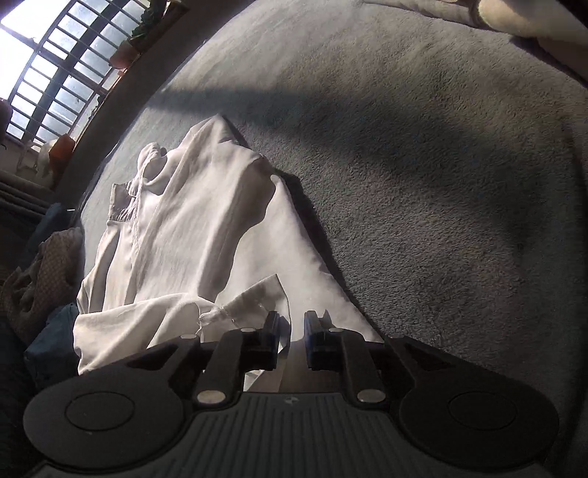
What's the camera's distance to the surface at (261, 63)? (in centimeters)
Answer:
around 42.6 centimeters
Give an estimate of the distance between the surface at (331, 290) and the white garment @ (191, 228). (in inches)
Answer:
around 6.7 inches
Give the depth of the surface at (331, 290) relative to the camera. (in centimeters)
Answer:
around 16.5 centimeters
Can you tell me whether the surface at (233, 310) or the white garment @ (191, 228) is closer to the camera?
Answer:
the surface at (233, 310)
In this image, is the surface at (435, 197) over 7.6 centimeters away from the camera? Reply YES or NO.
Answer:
YES
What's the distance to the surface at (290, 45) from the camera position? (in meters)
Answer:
around 0.407 meters
